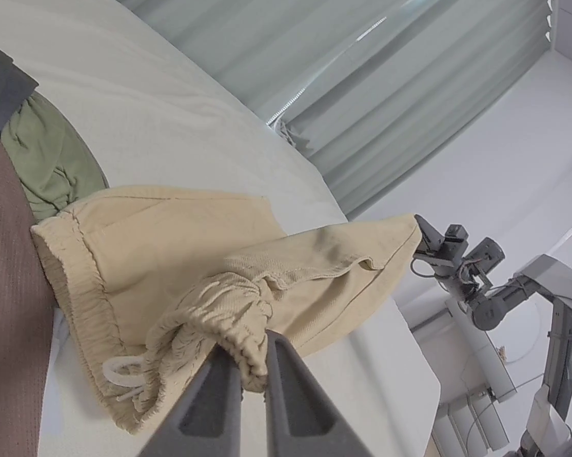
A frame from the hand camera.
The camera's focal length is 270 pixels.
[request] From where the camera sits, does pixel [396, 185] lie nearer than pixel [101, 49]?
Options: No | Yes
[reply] No
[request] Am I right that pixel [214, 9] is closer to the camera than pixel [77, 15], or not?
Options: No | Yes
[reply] No
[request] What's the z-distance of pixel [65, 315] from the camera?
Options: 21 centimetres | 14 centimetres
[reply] 14 centimetres
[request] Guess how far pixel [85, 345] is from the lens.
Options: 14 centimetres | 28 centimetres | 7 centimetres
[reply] 14 centimetres
